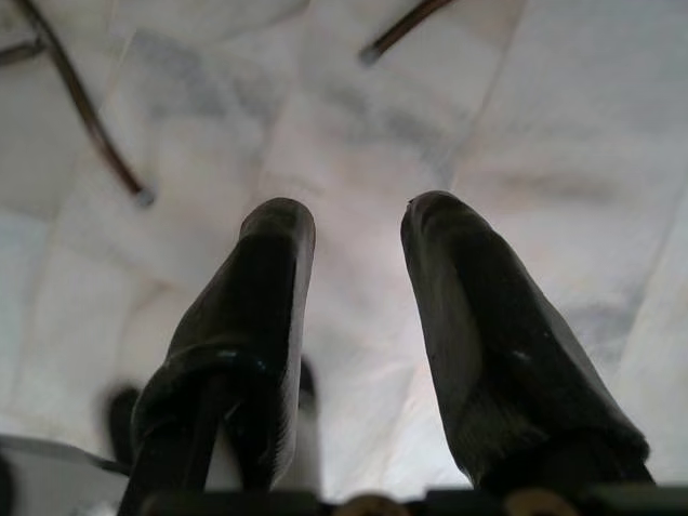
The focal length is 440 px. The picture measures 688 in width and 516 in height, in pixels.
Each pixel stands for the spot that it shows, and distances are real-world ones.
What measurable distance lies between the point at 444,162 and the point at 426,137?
46mm

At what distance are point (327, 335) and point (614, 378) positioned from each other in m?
0.43

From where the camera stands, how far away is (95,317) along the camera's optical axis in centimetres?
67.3

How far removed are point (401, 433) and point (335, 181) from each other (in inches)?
15.24

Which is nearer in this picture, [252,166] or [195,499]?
[195,499]

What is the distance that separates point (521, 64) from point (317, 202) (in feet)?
1.24

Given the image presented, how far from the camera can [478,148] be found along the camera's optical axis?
65.7 centimetres

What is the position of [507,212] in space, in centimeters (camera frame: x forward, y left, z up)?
(65.3, -24.6, 6.8)

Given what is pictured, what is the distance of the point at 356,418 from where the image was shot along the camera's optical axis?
0.65 metres

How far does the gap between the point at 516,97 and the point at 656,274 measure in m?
0.33

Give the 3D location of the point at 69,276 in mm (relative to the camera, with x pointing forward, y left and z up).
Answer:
(678, 424, -28)

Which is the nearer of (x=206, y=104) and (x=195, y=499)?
(x=195, y=499)

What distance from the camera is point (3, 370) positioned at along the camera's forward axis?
68.3 cm

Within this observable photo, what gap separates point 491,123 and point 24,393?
82.9cm

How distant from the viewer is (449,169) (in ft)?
2.16

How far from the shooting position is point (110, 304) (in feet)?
2.20

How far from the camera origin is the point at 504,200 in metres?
0.65

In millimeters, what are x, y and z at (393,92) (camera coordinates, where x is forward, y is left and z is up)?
(662, -76, 252)

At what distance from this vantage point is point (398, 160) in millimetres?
660

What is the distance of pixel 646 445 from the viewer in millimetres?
74

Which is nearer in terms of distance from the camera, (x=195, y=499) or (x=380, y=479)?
(x=195, y=499)
